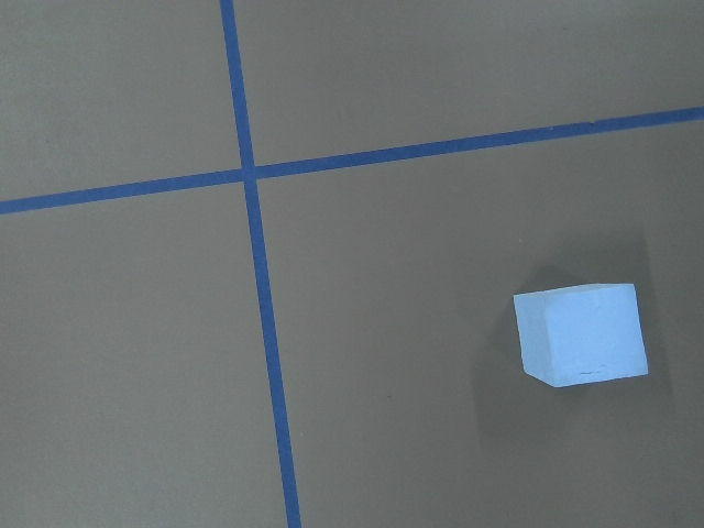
true distance the spot at <404, 66> to the blue block at <582, 334>:
0.236 m
depth reading for the spot at <495, 294>:
0.390 m
the spot at <517, 369> z-depth:
0.388 m
Euclidean distance the spot at <268, 238> to the spot at <667, 397>:
0.327 m
more distant of the spot at <149, 301> / the blue block at <582, 334>:
the spot at <149, 301>
the spot at <268, 238> depth from viewpoint:
0.392 m
